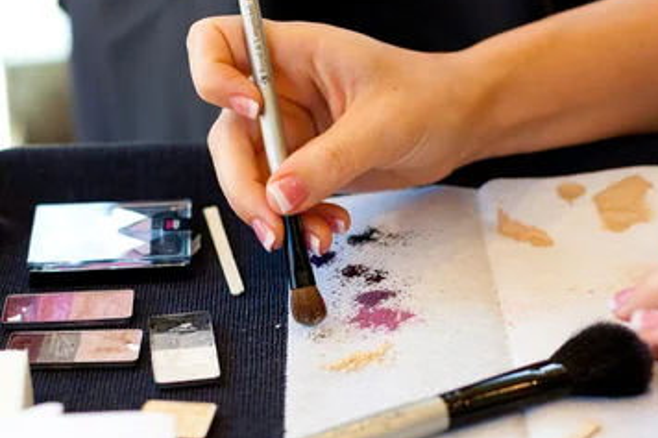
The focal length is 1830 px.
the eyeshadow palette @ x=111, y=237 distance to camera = 66.3 centimeters.
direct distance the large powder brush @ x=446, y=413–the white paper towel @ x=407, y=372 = 3.8 centimeters.
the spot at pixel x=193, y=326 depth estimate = 62.6 centimeters.
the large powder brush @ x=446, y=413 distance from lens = 56.8 centimeters.
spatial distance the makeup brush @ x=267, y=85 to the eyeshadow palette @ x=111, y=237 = 7.9 centimeters.
